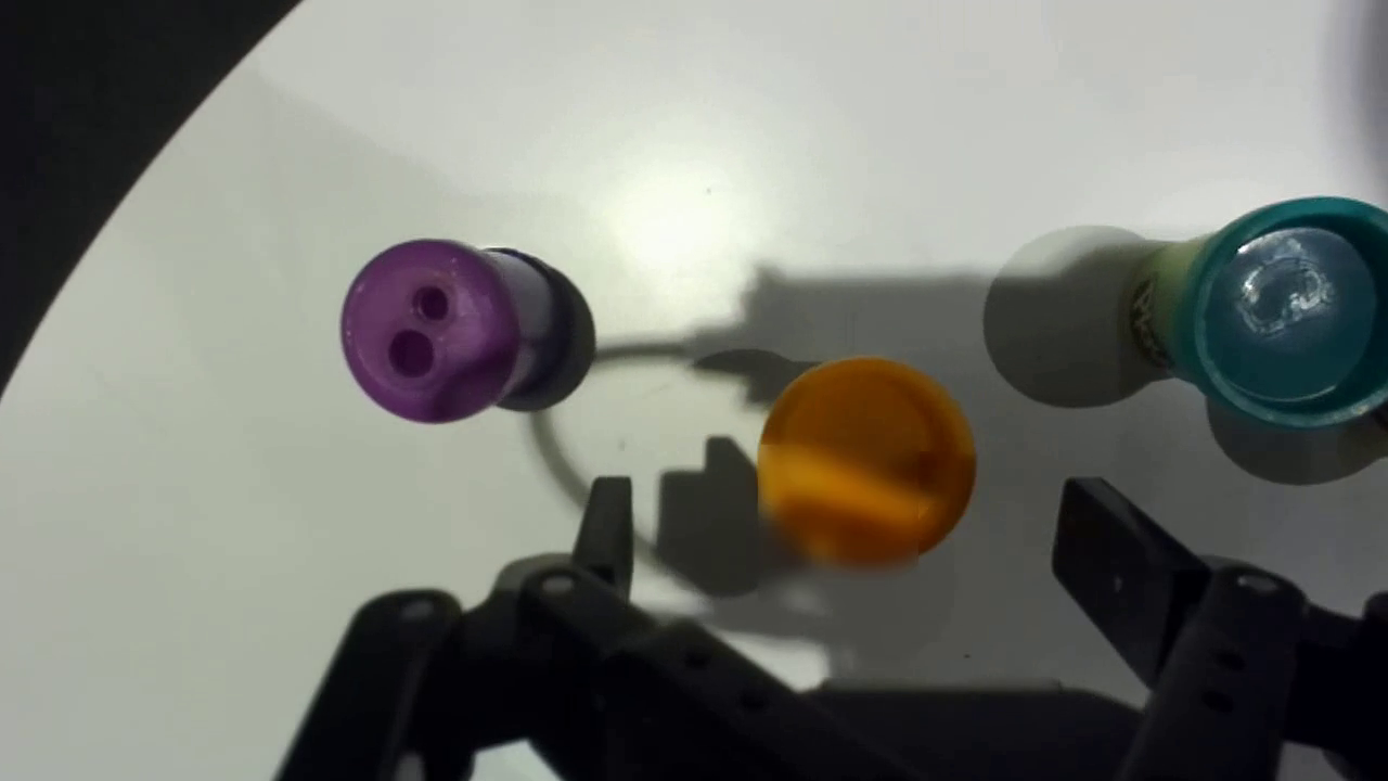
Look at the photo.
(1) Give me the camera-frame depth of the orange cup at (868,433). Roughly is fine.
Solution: Approximately 19 centimetres.
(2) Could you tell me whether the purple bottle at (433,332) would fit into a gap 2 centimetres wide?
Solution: No.
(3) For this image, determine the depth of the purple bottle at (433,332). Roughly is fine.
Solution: Approximately 19 centimetres.
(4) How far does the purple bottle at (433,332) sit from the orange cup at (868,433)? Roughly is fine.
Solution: Approximately 11 centimetres.
